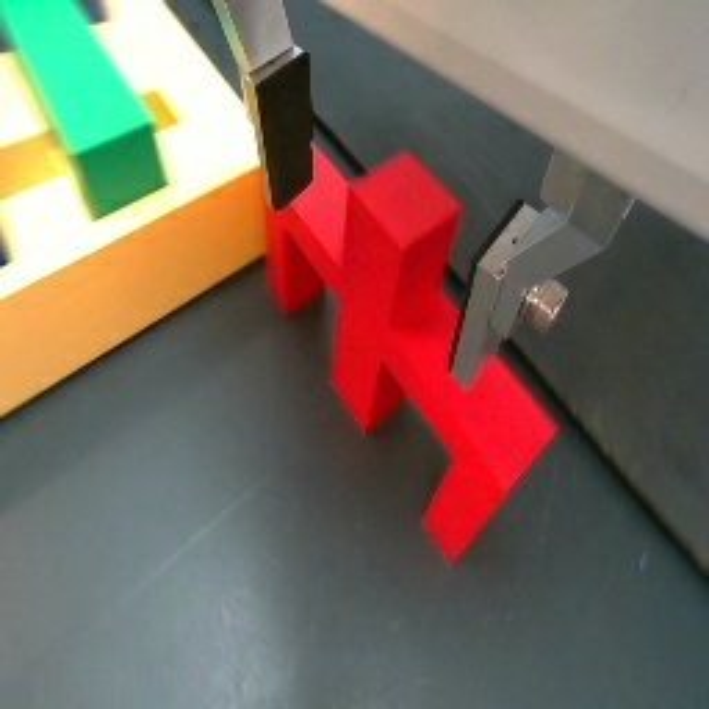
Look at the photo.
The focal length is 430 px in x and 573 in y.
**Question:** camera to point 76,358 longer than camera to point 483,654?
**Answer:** yes

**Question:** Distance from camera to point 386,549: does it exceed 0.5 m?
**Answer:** no

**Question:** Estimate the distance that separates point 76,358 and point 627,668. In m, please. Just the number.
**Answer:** 0.281

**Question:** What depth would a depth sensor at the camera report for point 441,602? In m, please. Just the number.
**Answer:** 0.192

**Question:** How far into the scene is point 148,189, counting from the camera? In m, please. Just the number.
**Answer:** 0.210

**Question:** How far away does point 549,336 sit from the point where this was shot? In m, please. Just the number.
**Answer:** 0.240

